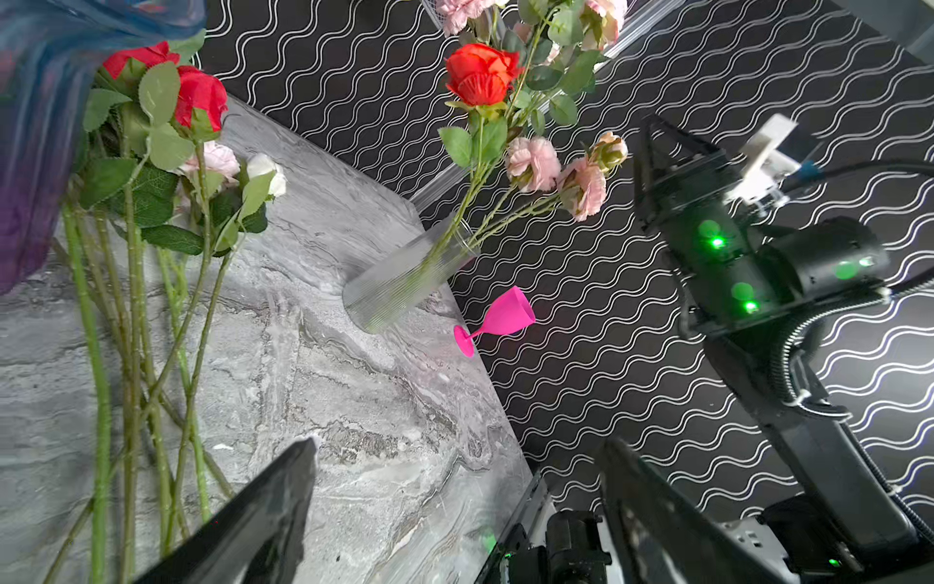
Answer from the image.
Measure longest side of the red rose at (484,69). Tell me briefly. It comes to about 2.6 inches.
Which lies at the greater depth: the pink goblet or the thin stem at (102,469)? Tell me briefly. The pink goblet is further.
Depth of the red rose at (484,69) from the viewer? Tell me briefly. It's 11.6 inches away.
